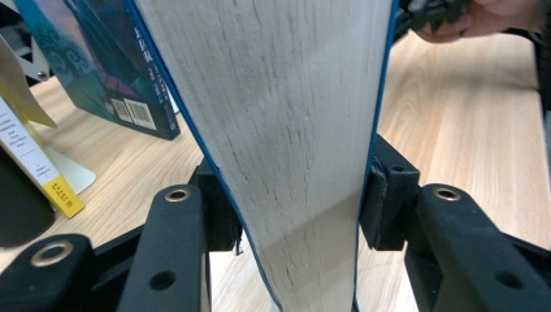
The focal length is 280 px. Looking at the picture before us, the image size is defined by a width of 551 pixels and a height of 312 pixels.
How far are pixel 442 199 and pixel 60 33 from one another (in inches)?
13.41

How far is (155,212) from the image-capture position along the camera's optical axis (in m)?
0.07

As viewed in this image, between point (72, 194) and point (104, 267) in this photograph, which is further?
point (72, 194)

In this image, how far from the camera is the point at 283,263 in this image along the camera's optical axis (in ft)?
0.29

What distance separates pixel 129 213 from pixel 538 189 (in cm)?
32.0

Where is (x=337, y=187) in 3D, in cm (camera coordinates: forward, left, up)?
(7.5, -1.7, -0.8)

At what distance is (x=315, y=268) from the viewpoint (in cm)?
9.2

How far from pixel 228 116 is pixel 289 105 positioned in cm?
1.3

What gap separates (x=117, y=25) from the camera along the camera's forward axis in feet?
0.73

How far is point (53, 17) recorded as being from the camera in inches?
10.09

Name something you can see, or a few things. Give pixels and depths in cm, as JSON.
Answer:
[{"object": "thick blue book", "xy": [286, 130], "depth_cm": 6.2}]

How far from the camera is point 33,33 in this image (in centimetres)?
29.2

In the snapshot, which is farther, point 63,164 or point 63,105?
point 63,105

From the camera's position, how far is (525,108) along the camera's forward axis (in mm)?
281

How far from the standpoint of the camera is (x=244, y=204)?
0.07 meters

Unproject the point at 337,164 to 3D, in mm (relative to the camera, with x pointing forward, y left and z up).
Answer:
(71, -16, -2)

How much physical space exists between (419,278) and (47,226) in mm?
266

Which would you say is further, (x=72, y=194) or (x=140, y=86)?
(x=140, y=86)
